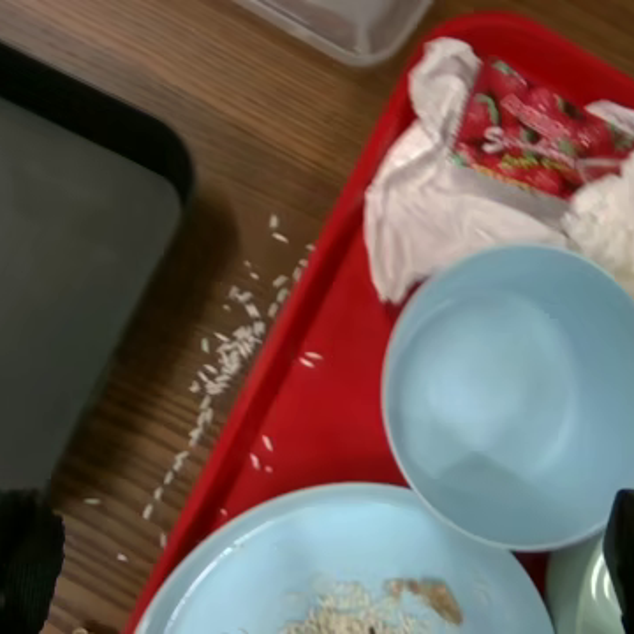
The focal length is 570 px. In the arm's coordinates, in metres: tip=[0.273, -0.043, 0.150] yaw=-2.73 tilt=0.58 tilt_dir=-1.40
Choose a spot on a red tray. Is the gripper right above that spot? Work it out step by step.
Red tray: at (303, 405)
Where the gripper would land: (274, 432)
Error right in the image ≈ 0.013 m
Error up in the image ≈ 0.012 m
Image right, in the arm's axes = (cos(yaw), sin(yaw)) = (cos(-2.73), sin(-2.73)) = (-0.916, -0.400)
Image up, in the arm's axes = (-sin(yaw), cos(yaw)) = (0.400, -0.916)
Move = error right * image right + error up * image up = 0.013 * (-0.916, -0.400) + 0.012 * (0.400, -0.916) = (-0.007, -0.016) m
Goal = tip + move = (0.273, -0.043) + (-0.007, -0.016) = (0.266, -0.059) m
Distance to move = sqrt((-0.007)^2 + (-0.016)^2) = 0.017 m
Lined up (within 0.02 m)? 0.017 < 0.02, so yes
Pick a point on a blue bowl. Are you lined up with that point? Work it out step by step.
Blue bowl: at (527, 402)
Where the gripper would land: (274, 432)
Error right in the image ≈ 0.118 m
Error up in the image ≈ 0.013 m
Image right, in the arm's axes = (cos(yaw), sin(yaw)) = (cos(-2.73), sin(-2.73)) = (-0.916, -0.400)
Image up, in the arm's axes = (-sin(yaw), cos(yaw)) = (0.400, -0.916)
Move = error right * image right + error up * image up = 0.118 * (-0.916, -0.400) + 0.013 * (0.400, -0.916) = (-0.103, -0.059) m
Goal = tip + move = (0.273, -0.043) + (-0.103, -0.059) = (0.170, -0.102) m
Distance to move = sqrt((-0.103)^2 + (-0.059)^2) = 0.119 m
Lined up (within 0.02 m)? 0.119 >= 0.02, so no
